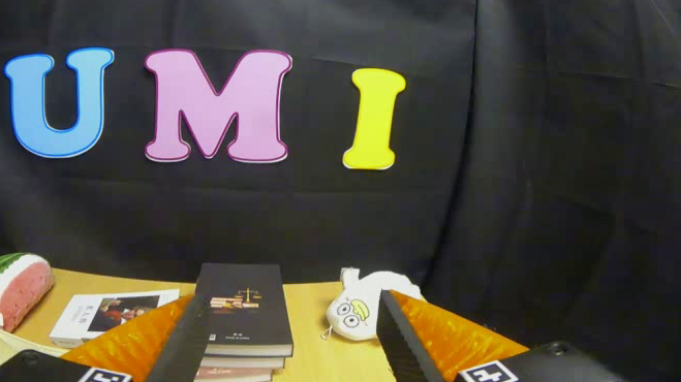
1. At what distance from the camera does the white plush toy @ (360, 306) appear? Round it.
61 centimeters.
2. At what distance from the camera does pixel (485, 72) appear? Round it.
95 centimeters.
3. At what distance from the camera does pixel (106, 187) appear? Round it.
70 centimeters.
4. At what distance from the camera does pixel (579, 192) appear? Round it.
75 centimeters.
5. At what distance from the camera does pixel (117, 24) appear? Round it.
58 centimeters.
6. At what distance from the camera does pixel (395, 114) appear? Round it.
90 centimeters.
